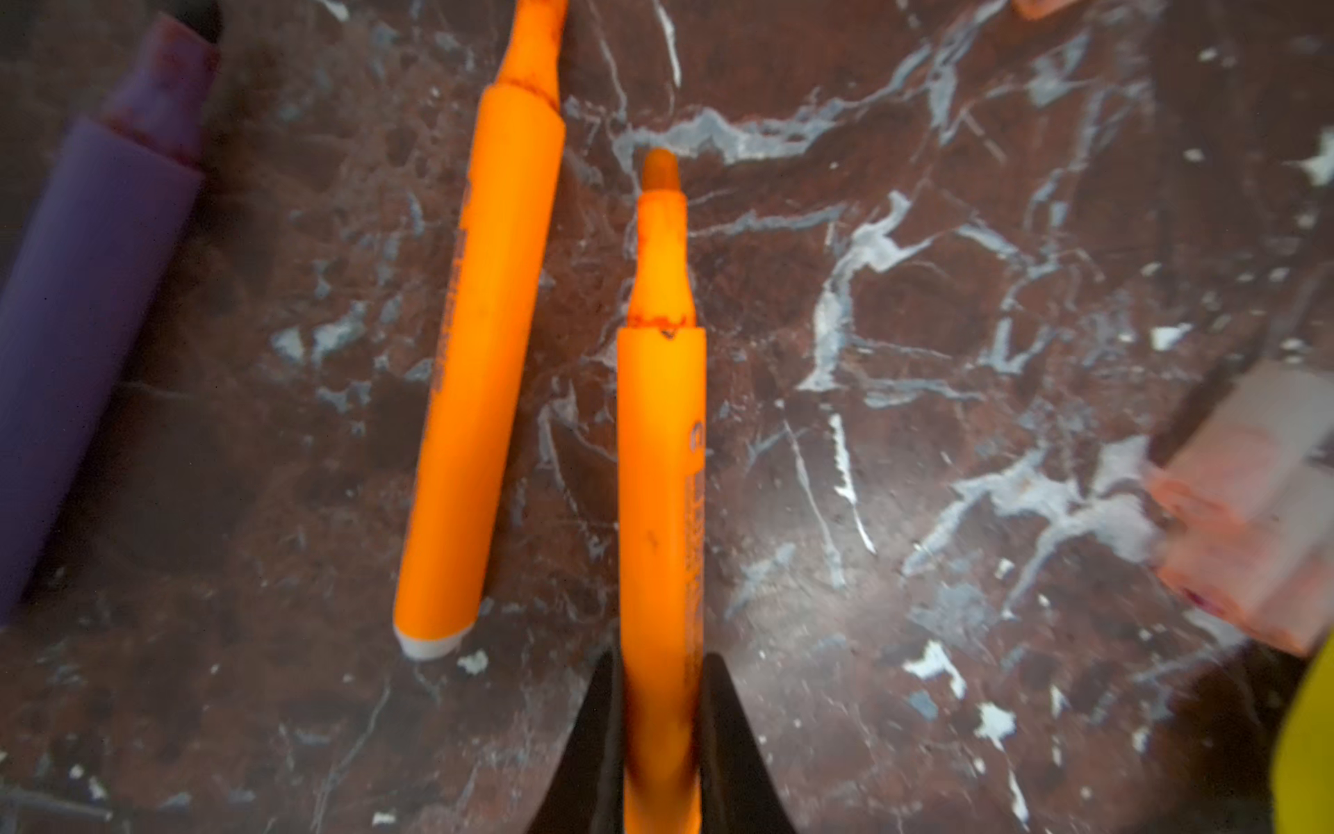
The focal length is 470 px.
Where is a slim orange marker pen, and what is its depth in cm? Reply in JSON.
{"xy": [661, 468], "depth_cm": 7.4}
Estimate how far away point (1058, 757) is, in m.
0.119
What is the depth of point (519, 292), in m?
0.086
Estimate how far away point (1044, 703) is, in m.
0.117
